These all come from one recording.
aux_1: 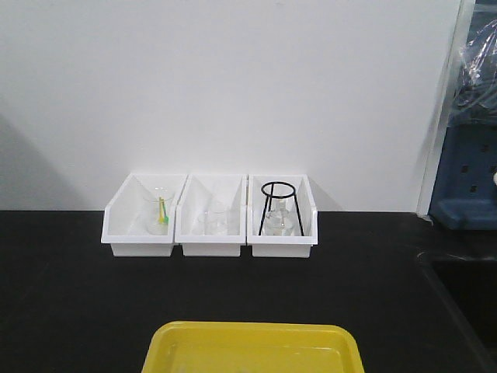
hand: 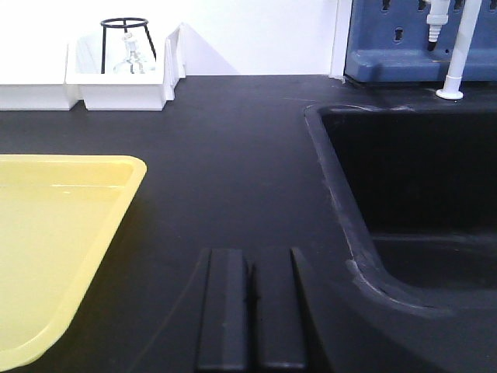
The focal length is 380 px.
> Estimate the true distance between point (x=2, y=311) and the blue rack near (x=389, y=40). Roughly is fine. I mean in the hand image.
758 mm
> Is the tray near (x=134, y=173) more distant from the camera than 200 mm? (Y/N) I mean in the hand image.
Y
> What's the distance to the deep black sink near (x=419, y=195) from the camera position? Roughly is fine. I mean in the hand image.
718 mm
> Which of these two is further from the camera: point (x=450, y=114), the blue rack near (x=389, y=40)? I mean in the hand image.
The blue rack near (x=389, y=40)
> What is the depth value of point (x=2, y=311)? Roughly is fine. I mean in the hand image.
291 mm
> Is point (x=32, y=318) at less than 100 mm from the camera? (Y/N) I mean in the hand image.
N
